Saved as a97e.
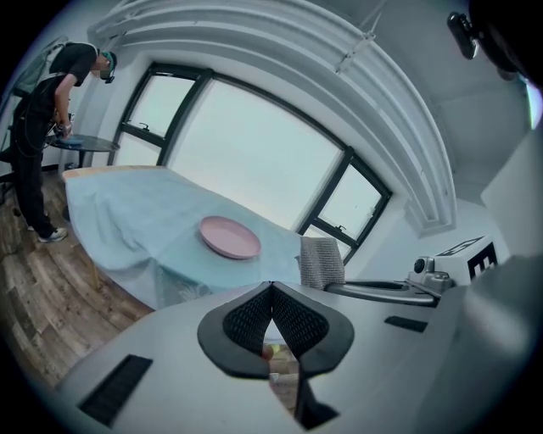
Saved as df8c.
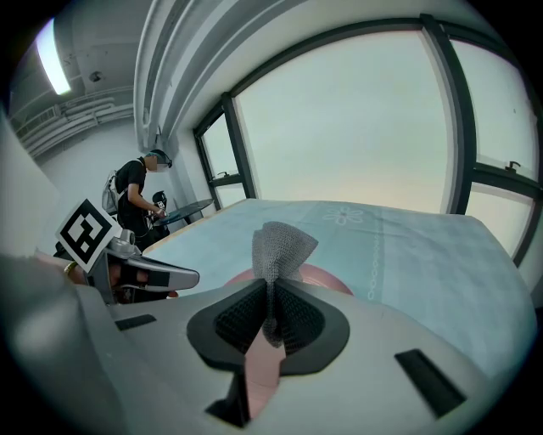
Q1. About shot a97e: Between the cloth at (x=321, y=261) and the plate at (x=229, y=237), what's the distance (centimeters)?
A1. About 43.6 cm, straight-line.

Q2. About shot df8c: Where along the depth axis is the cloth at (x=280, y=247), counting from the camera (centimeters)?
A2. 11.0 cm, roughly.

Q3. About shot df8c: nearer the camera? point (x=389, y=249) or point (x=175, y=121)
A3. Closer: point (x=389, y=249)

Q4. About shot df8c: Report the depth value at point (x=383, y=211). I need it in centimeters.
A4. Around 39.4 cm.

